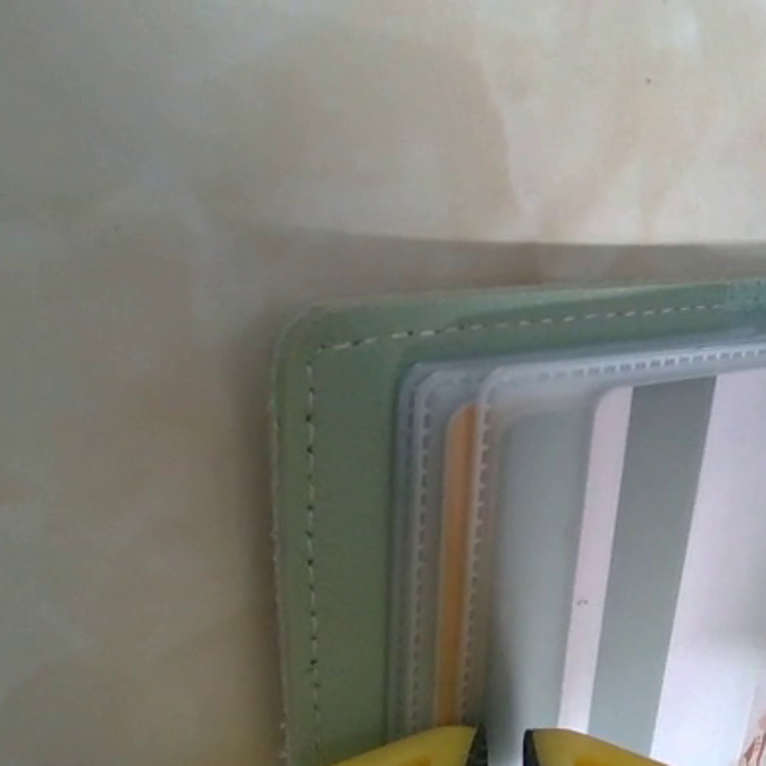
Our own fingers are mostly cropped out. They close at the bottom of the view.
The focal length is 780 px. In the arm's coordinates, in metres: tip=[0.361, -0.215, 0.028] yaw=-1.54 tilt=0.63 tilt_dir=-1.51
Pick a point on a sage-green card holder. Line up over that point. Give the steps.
Sage-green card holder: pixel (344, 356)
Spot straight below the gripper: (496, 756)
Offset right in the image ≈ -0.013 m
Offset up in the image ≈ 0.052 m
Image right, in the arm's axes = (cos(yaw), sin(yaw)) = (cos(-1.54), sin(-1.54)) = (0.031, -1.000)
Image up, in the arm's axes = (-sin(yaw), cos(yaw)) = (1.000, 0.031)
Move = offset right × image right + offset up × image up = -0.013 × (0.031, -1.000) + 0.052 × (1.000, 0.031) = (0.052, 0.015) m
New position = tip + move = (0.361, -0.215) + (0.052, 0.015) = (0.413, -0.200) m
Distance to move = √(0.052² + 0.015²) = 0.054 m
Lined up already (within 0.02 m)? 0.054 ≥ 0.02, so no
